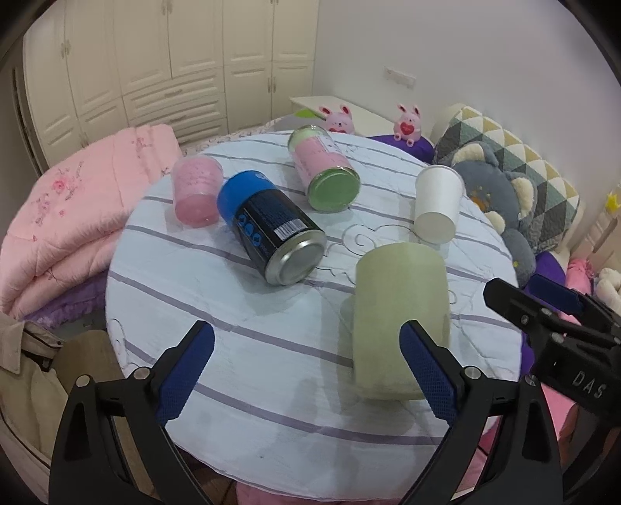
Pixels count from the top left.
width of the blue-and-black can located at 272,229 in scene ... 6 centimetres
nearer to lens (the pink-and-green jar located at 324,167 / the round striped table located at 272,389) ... the round striped table
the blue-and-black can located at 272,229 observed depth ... 19 centimetres
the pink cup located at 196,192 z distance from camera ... 23 centimetres
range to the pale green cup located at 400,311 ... 14 centimetres
